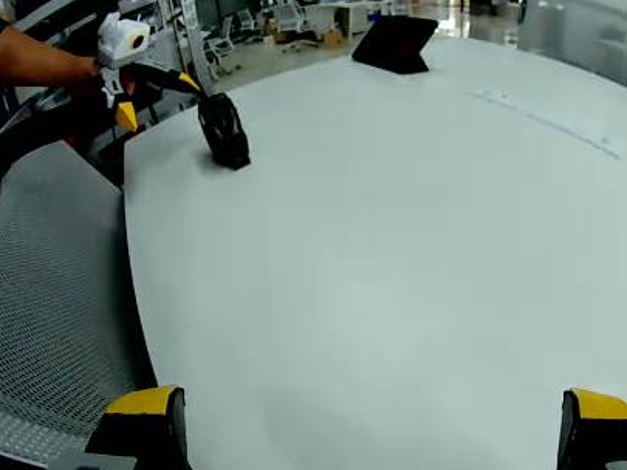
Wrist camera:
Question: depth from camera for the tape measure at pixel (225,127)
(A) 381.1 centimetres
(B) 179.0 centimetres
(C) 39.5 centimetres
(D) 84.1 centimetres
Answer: (C) 39.5 centimetres

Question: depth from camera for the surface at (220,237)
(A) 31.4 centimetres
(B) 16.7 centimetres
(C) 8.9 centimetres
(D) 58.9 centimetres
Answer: (A) 31.4 centimetres

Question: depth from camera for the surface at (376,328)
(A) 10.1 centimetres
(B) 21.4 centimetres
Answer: (B) 21.4 centimetres

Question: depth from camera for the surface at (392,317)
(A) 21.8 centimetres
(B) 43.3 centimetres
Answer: (A) 21.8 centimetres

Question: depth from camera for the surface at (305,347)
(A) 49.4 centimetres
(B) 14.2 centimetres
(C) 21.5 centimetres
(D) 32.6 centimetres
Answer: (C) 21.5 centimetres

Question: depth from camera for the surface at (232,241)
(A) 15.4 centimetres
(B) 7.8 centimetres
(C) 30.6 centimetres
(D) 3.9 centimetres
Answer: (C) 30.6 centimetres

